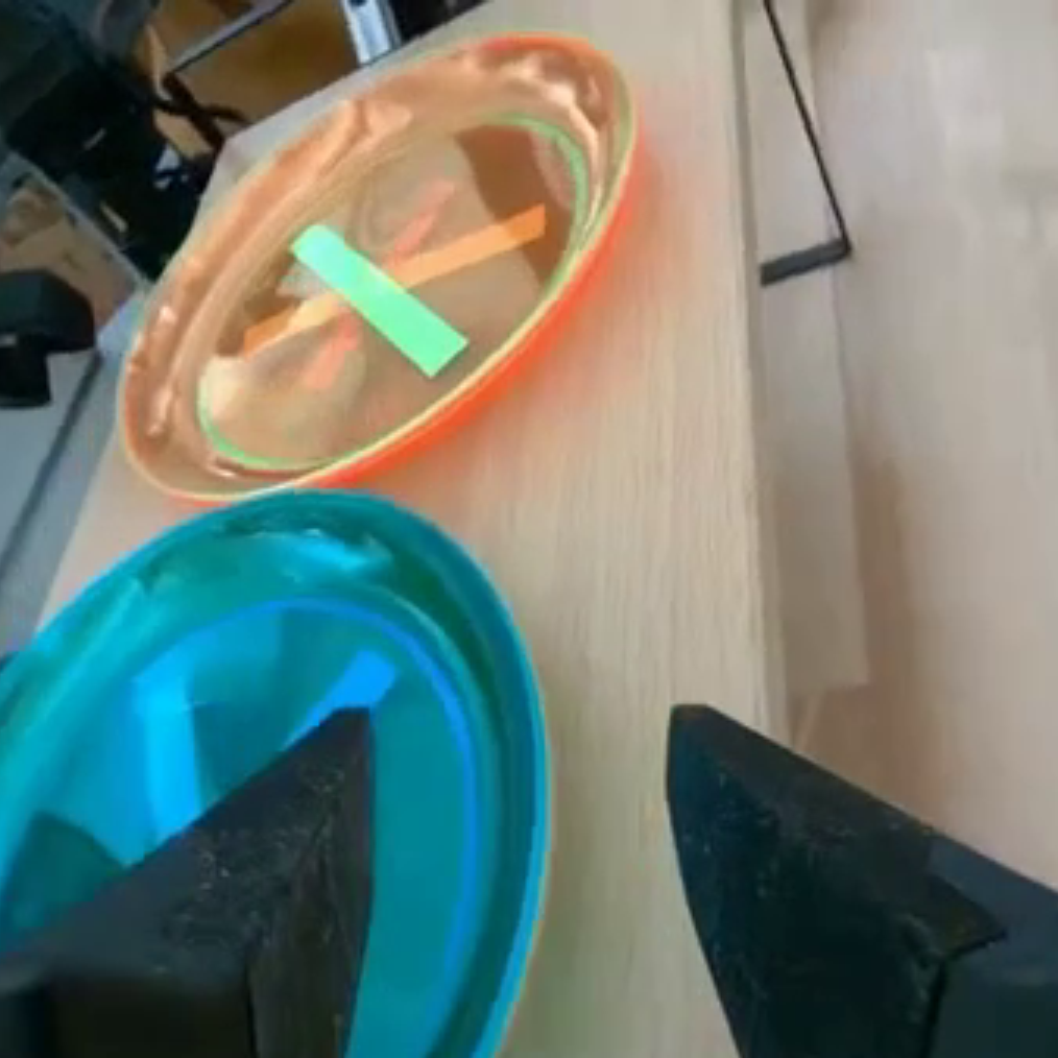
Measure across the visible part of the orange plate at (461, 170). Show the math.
Real size ≈ 15.4 cm
Opposite edges: (141, 472), (617, 76)
Apparent size = √((617 - 141)² + (472 - 76)²) = 619 px
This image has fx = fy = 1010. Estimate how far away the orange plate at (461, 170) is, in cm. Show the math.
Distance = focal length · real size / apparent size = 1010 · 15.4 / 619 = 25.1 cm
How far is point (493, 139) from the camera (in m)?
0.275
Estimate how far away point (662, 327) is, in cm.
21.0
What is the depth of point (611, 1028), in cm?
14.1
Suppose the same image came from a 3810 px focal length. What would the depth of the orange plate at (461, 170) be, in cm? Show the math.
Distance = focal length · real size / apparent size = 3810 · 15.4 / 619 = 94.8 cm
